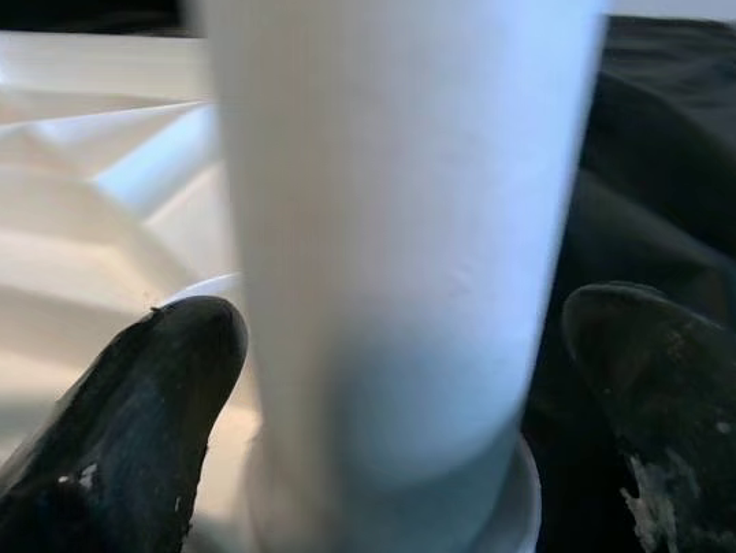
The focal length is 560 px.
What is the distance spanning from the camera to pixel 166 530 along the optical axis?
65 millimetres

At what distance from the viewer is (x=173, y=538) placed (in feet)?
0.221

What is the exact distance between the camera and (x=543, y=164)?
0.057 meters

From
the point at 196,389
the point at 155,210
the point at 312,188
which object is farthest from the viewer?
the point at 155,210

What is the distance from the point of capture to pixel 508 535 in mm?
84

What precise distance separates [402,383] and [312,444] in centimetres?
1.7

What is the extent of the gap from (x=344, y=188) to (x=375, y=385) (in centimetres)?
2.5

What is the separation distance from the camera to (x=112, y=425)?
0.201 feet

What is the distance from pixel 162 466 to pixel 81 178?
0.209 meters

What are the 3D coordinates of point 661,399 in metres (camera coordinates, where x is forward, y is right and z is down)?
(0.072, 0.038, 0.016)

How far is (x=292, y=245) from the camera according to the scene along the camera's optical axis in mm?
61

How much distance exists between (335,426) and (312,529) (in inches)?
0.94

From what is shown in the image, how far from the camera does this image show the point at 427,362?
0.065 m

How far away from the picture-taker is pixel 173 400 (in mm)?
71

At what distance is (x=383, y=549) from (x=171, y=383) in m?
0.038

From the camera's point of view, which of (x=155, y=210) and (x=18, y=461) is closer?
(x=18, y=461)

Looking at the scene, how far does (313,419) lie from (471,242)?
0.031 metres

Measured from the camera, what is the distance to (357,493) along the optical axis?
7.5 cm

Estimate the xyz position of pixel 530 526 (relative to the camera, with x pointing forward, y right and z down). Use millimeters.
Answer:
(87, 25, 39)

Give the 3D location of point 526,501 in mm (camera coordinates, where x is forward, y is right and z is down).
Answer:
(88, 25, 35)

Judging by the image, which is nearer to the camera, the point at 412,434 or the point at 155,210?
the point at 412,434

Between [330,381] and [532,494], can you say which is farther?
[532,494]

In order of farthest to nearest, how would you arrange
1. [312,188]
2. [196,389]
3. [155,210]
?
1. [155,210]
2. [196,389]
3. [312,188]
